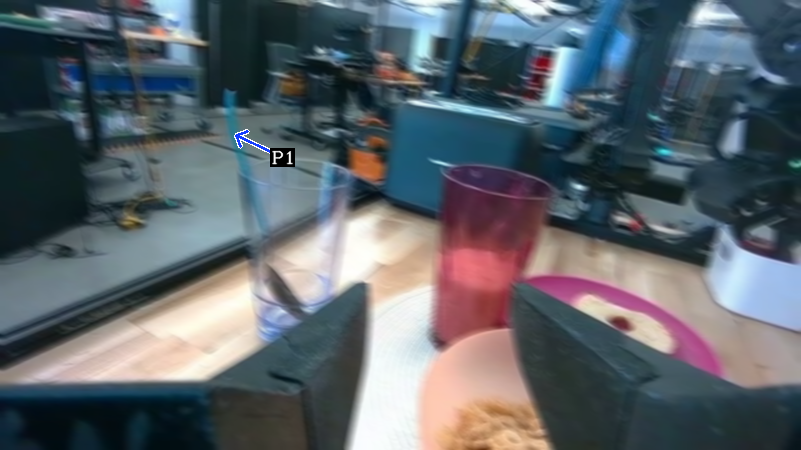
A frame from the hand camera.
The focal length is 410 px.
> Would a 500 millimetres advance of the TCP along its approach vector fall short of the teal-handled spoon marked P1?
No
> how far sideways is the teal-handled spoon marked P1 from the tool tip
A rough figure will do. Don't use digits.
Left by one hundred thirty-four millimetres
